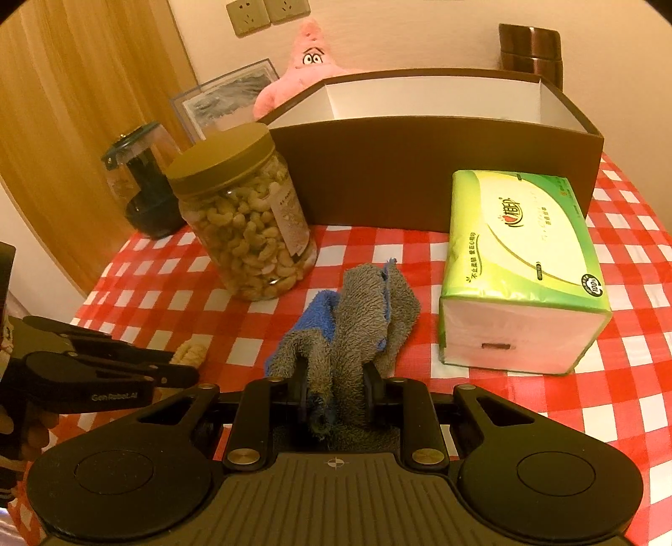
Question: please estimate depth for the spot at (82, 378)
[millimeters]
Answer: 124 millimeters or so.

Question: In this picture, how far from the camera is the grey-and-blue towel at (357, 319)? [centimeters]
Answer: The grey-and-blue towel at (357, 319) sits about 13.6 centimeters away.

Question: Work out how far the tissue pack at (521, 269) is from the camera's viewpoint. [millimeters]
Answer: Depth: 141 millimeters.

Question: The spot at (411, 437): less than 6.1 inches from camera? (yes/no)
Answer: Yes.

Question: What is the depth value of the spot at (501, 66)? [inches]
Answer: Estimated at 16.6 inches.

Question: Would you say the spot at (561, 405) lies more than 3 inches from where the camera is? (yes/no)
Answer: Yes.

